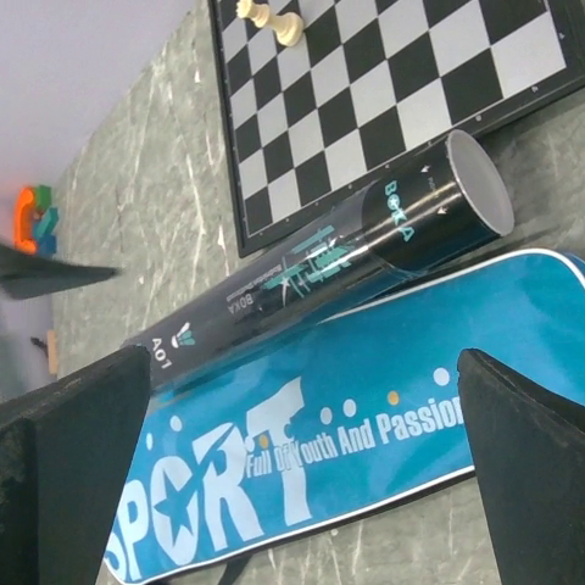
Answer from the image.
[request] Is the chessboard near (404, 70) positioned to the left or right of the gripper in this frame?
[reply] It's right for the chessboard near (404, 70).
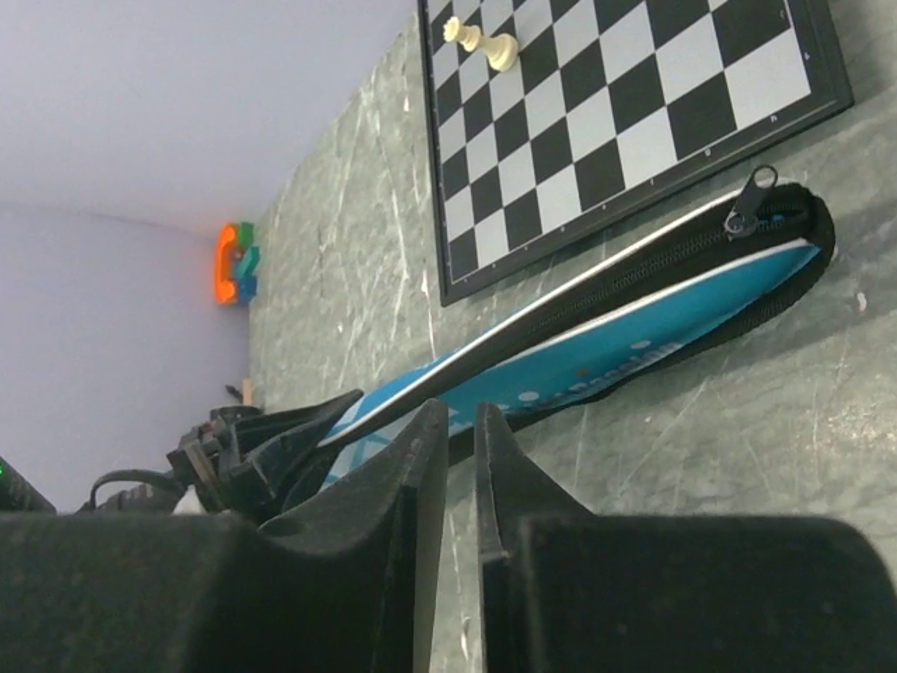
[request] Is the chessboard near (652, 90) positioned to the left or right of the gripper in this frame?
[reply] It's right for the chessboard near (652, 90).
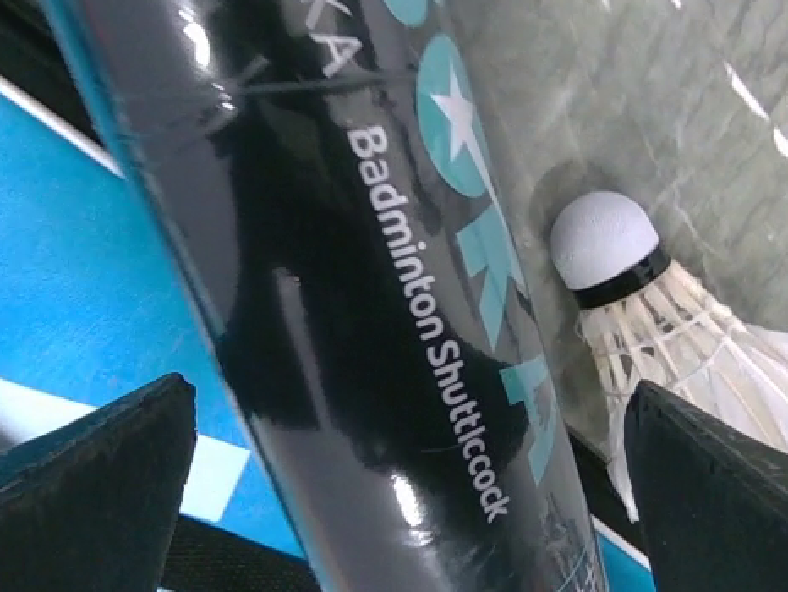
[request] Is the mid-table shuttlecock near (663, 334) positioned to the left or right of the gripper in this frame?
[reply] It's right for the mid-table shuttlecock near (663, 334).
